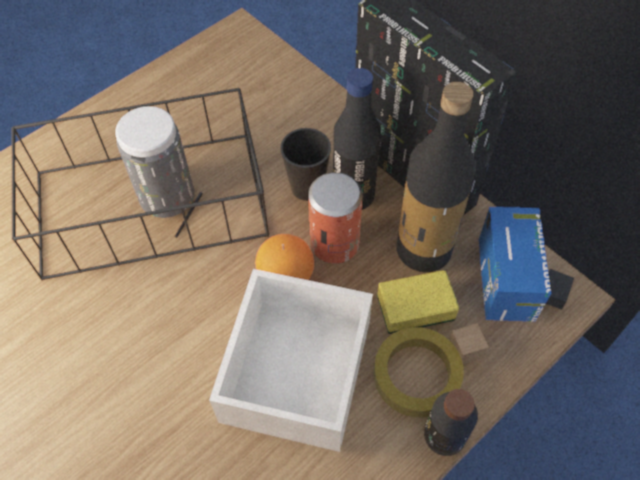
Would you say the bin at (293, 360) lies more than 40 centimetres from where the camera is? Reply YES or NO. YES
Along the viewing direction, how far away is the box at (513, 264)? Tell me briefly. 87.5 centimetres or so.
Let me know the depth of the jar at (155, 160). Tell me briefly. I'd estimate 90.0 centimetres.
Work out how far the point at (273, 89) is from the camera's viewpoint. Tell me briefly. 113.9 centimetres or so.
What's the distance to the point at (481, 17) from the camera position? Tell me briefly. Maybe 132.9 centimetres.
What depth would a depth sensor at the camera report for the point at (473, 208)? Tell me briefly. The point at (473, 208) sits about 101.5 centimetres away.
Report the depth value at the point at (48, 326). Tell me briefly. About 92.4 centimetres from the camera.
